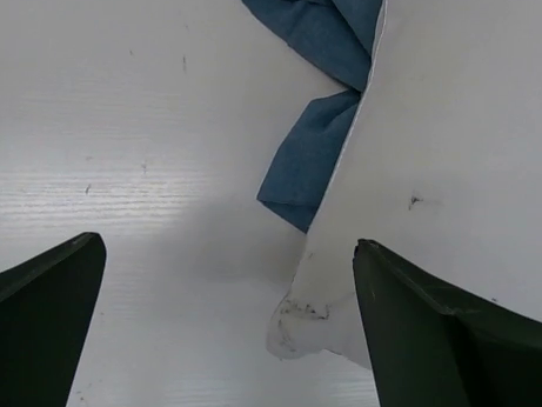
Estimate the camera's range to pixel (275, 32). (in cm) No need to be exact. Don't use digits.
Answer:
Forty centimetres.
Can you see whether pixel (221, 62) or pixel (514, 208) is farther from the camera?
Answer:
Pixel (221, 62).
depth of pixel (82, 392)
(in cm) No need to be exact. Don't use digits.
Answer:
Thirty-seven centimetres.
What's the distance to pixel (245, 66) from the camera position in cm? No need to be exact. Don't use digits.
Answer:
Thirty-nine centimetres.
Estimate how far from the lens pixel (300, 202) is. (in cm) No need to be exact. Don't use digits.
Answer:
Thirty-nine centimetres.
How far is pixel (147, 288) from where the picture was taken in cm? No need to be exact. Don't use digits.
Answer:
Thirty-eight centimetres.
